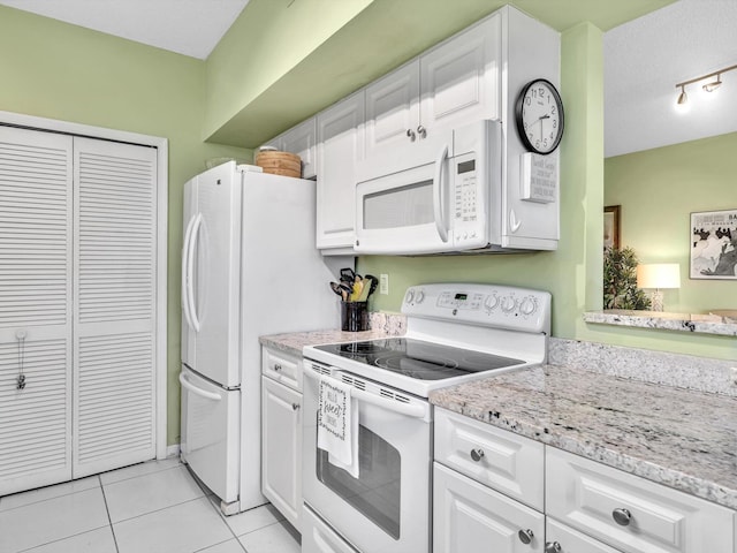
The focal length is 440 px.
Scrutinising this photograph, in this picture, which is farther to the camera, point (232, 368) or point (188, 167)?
point (188, 167)

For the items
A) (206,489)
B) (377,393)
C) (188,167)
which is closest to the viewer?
(377,393)

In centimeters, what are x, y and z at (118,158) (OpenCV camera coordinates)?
(-154, -73, 271)

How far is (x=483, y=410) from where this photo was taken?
109 centimetres

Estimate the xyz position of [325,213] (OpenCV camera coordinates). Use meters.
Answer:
(-0.23, -0.33, 2.32)

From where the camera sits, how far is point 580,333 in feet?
5.14

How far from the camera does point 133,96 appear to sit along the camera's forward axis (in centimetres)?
277

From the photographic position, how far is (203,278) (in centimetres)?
242

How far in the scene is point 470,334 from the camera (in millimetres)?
1849

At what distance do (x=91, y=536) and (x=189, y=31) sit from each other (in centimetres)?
276

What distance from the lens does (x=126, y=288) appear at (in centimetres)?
274

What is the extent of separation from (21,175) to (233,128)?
118cm

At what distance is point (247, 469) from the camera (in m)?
2.22

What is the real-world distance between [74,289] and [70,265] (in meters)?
0.14

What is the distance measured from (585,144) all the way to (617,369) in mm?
792

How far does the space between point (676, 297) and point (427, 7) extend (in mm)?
3938

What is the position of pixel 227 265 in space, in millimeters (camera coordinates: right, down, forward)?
(-698, -54, 2180)

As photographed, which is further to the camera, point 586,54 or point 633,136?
point 633,136

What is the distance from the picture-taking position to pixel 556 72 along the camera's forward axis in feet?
5.40

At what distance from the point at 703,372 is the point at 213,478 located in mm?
2182

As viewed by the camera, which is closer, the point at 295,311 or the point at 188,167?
the point at 295,311

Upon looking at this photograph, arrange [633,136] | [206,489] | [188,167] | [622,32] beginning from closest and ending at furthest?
[622,32], [206,489], [188,167], [633,136]

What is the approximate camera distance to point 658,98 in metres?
2.94
